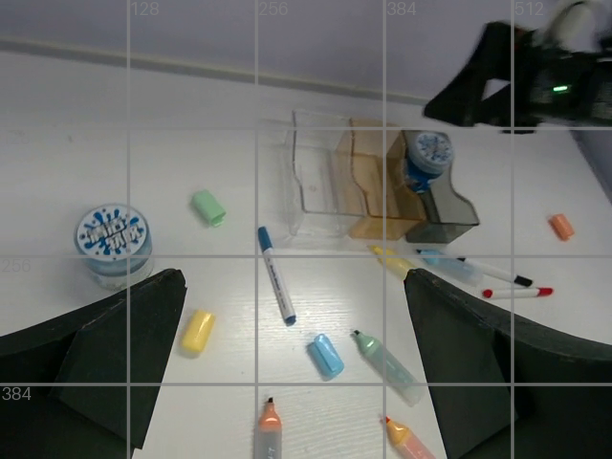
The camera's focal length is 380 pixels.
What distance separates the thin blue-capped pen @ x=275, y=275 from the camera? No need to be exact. 0.44 m.
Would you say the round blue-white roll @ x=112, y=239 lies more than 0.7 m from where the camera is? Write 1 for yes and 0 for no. 0
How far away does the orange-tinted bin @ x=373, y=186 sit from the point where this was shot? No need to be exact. 0.55 m.
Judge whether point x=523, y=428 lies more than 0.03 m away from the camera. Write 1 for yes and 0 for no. 1
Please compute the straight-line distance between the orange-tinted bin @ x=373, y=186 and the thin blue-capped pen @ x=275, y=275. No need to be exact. 0.21 m.
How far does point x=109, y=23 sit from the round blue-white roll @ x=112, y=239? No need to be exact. 0.36 m.
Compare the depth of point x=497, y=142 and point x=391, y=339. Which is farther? Point x=497, y=142.
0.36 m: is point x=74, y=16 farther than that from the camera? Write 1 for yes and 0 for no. 1
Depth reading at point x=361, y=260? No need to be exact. 0.49 m.
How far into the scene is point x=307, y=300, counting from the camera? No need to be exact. 0.44 m.
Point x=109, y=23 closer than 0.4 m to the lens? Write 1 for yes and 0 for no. 0
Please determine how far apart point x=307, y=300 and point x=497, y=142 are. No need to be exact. 0.51 m.
